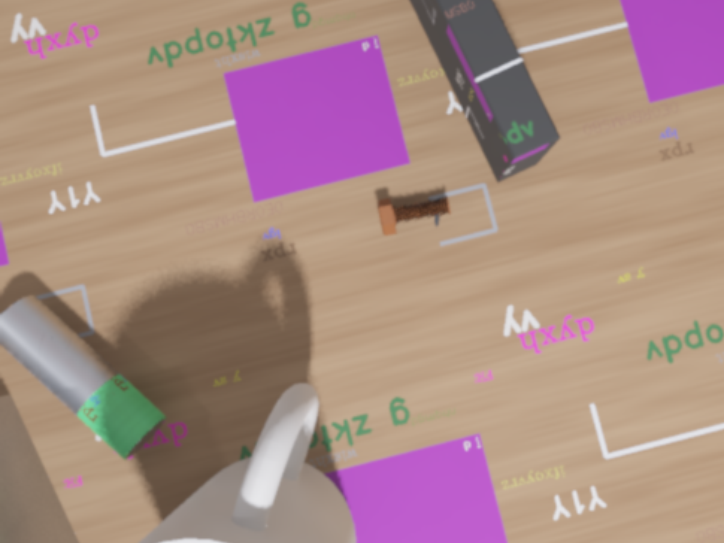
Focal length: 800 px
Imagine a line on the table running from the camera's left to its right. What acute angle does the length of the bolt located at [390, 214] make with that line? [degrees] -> around 11°
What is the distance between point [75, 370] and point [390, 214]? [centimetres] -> around 13.0 cm
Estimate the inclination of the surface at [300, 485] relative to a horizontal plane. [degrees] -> around 90°
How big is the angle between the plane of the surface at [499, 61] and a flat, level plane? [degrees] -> around 0°
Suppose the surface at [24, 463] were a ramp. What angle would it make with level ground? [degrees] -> around 90°
